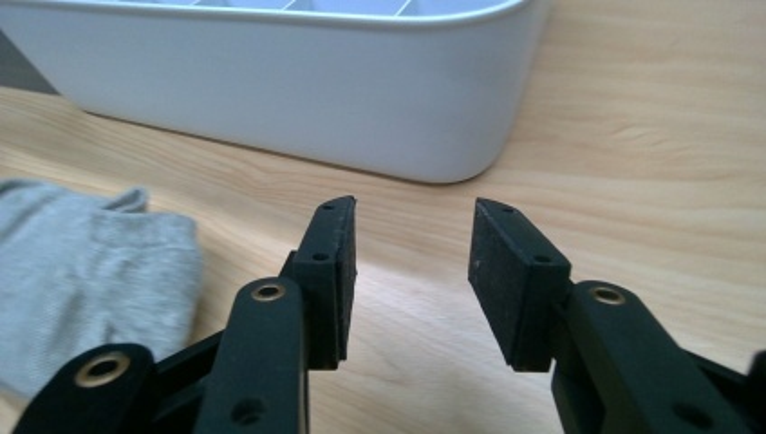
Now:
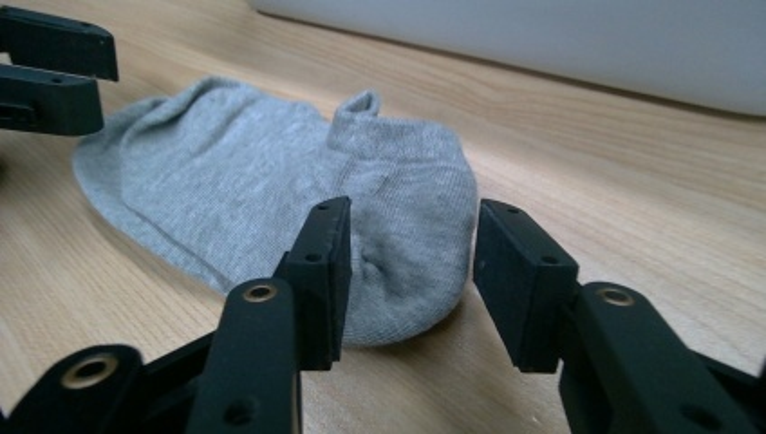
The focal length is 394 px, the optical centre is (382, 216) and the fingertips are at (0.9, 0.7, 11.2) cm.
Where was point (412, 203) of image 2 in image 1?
[146, 279]
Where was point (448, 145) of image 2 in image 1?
[179, 230]
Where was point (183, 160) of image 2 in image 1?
out of view
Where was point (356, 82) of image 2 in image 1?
[158, 173]
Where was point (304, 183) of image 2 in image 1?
[58, 273]
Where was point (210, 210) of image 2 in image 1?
out of view
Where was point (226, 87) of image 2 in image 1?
[26, 187]
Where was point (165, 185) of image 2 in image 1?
out of view
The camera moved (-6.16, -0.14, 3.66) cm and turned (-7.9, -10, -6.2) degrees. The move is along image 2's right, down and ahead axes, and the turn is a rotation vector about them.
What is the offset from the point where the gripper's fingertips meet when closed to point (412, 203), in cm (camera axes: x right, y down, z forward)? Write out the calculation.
In image 1: (146, 279)
Lens distortion: small
With the camera's turn undone = (146, 279) rotated by (7.9, 10, 6.2) degrees = (231, 201)
Shift in x = 231 − 412 = -181 px
Pixels from centre = 231 − 382 = -151 px
Depth = (focal length × move right − pixels from centre × move ahead) / shift = (394 × (-6.16) − (-151) × 3.66) / (-181) = (-2427.04 − (-552.66)) / (-181) = -1874.38 / (-181) = 10.4 cm
Right of the camera = (x − centre x) × depth / focal length = (412 − 382) × 10.4 / 394 = 0.8 cm
Down from the camera = (y − centre y) × depth / focal length = (203 − 216) × 10.4 / 394 = -0.3 cm
From the fingertips = (right, down, depth) − fingertips = (0.8, -0.3, 10.4) − (0.9, 0.7, 11.2) = (-0.1, -1.0, -0.8) cm
Would the fingertips close on that exact spot? maybe
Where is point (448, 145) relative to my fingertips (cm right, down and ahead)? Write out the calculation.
In image 1: (179, 230)
Lens distortion: small
With the camera's turn undone = (179, 230) rotated by (7.9, 10, 6.2) degrees = (261, 159)
Shift in x = 261 − 448 = -187 px
Pixels from centre = 261 − 382 = -121 px
Depth = (focal length × move right − pixels from centre × move ahead) / shift = (394 × (-6.16) − (-121) × 3.66) / (-187) = (-2427.04 − (-442.86)) / (-187) = -1984.18 / (-187) = 10.6 cm
Right of the camera = (x − centre x) × depth / focal length = (448 − 382) × 10.6 / 394 = 1.8 cm
Down from the camera = (y − centre y) × depth / focal length = (145 − 216) × 10.6 / 394 = -1.9 cm
From the fingertips = (right, down, depth) − fingertips = (1.8, -1.9, 10.6) − (0.9, 0.7, 11.2) = (0.9, -2.6, -0.6) cm
Would the fingertips close on that exact spot? no
